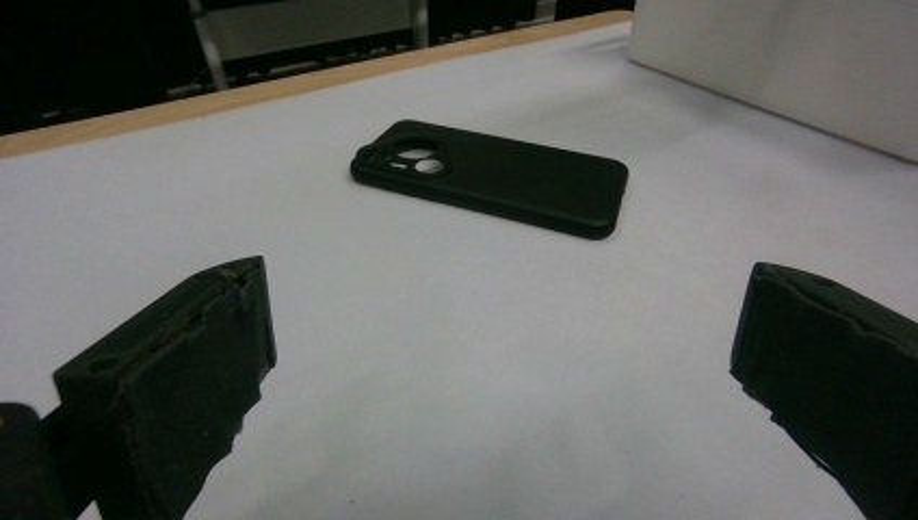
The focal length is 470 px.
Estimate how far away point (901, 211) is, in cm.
27.9
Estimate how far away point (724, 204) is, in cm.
28.2
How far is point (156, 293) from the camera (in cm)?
22.0
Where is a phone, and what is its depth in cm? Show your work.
Pixel: (546, 187)
Endpoints: (372, 144), (620, 204)
Apparent span = sqrt((620 - 372)^2 + (204 - 144)^2) = 255 px
Actual span ≈ 15.8 cm
Distance from the camera = focal length * actual span / apparent span = 470 * 15.8 / 255 = 29.1 cm
